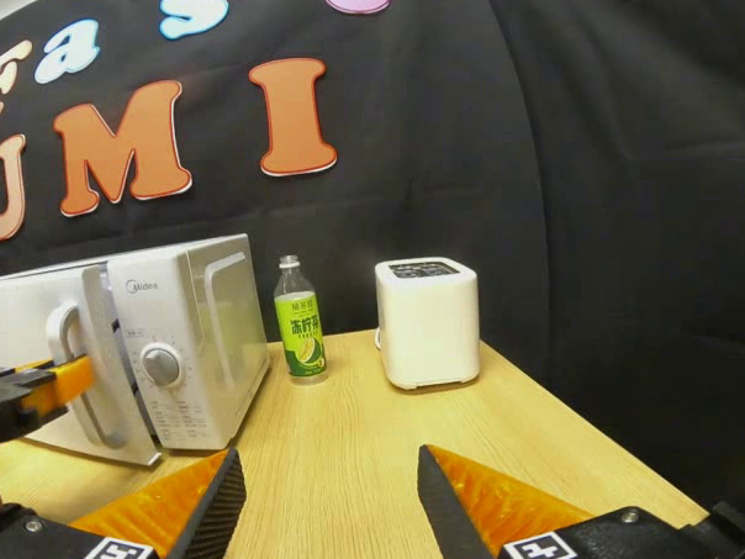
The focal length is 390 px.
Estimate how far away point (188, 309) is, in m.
0.349
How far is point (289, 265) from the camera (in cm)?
56.8
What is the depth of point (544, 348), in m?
0.820
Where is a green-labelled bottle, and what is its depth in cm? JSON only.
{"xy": [300, 330], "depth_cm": 55.6}
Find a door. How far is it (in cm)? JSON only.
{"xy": [27, 318], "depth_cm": 30.2}
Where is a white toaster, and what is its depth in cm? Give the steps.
Location: (426, 318)
Opposite edges: (379, 325), (479, 320)
Apparent size = sqrt((479 - 379)**2 + (325 - 320)**2) = 100 px
Physical size ~ 12.4 cm
Distance = focal length * physical size / apparent size = 390 * 12.4 / 100 = 48.4 cm
